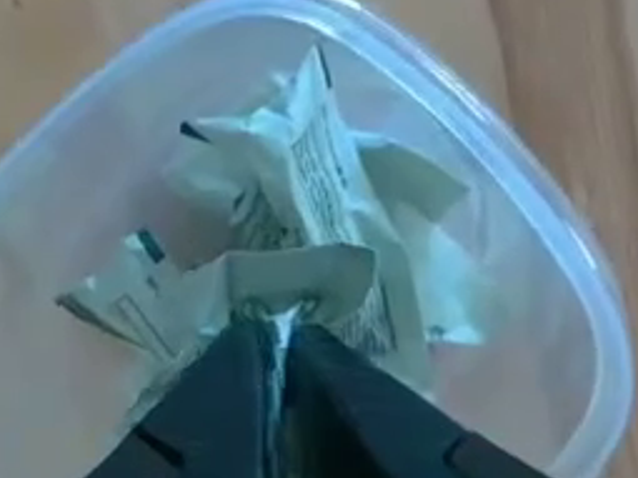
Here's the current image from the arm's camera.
### Would point <504, 426> be more than 40 cm from the camera in this shot? Return a boolean.
false

### Would point <31, 434> be more than 6.9 cm from the camera in this shot? Return a boolean.
true

### Would point <546, 233> be more than 9 cm from the camera in this shot? Return a boolean.
true

### Would point <464, 53> be more than 8 cm from the camera in this shot? Return a boolean.
true

### Would point <163, 146> be more than 20 cm from the camera in this shot? Return a boolean.
false

### Would point <351, 454> be more than 3.3 cm from the camera in this shot? Return a boolean.
true

